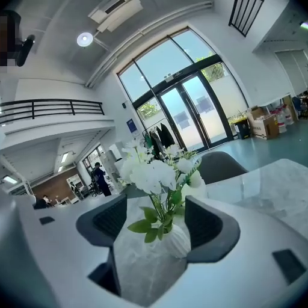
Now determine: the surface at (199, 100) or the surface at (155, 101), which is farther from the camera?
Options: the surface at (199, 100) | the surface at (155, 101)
the surface at (155, 101)
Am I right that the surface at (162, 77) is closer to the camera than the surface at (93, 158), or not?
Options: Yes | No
Yes
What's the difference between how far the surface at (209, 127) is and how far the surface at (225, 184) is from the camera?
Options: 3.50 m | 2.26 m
2.26 m
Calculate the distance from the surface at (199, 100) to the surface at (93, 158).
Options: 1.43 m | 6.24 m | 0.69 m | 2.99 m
6.24 m
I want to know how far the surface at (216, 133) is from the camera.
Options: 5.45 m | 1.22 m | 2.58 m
2.58 m
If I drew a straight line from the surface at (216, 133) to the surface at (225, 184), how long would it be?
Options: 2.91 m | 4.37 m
2.91 m
